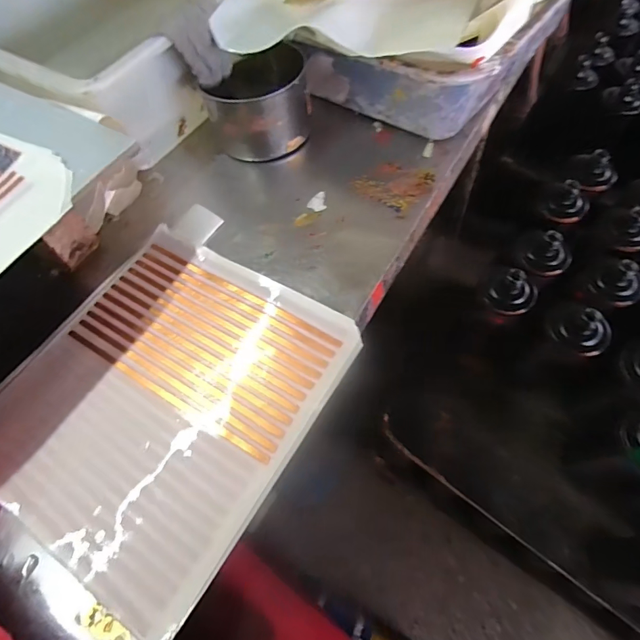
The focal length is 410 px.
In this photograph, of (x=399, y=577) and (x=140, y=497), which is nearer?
(x=140, y=497)

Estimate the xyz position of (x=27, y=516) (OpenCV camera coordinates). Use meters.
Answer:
(-0.245, 0.165, 0.343)

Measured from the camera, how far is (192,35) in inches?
18.38

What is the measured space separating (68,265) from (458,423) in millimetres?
574

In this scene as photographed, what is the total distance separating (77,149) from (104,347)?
190 mm

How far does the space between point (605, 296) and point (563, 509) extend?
0.309 m

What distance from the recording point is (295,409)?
1.217 feet

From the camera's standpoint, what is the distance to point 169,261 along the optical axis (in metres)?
0.462

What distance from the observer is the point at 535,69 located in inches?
53.21

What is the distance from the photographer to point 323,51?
51.0cm

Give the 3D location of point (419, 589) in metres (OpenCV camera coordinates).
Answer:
(0.191, 0.519, 0.787)

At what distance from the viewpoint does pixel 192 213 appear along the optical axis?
0.487 meters

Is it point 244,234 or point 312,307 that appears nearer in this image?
point 312,307

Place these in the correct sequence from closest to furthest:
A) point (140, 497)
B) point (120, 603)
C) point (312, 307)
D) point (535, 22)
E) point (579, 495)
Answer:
point (120, 603), point (140, 497), point (312, 307), point (535, 22), point (579, 495)

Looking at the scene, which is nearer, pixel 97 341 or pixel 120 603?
pixel 120 603

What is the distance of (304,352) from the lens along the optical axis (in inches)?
15.67

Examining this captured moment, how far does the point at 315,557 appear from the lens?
80.2 cm

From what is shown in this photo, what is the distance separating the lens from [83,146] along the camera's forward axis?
0.384 m

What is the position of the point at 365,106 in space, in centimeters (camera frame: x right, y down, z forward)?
(6.1, -28.8, 55.1)

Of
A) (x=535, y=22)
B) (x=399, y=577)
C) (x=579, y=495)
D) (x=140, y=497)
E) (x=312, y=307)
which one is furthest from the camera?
(x=399, y=577)

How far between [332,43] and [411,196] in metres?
0.188

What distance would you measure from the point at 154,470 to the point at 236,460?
75mm

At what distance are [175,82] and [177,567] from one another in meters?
0.520
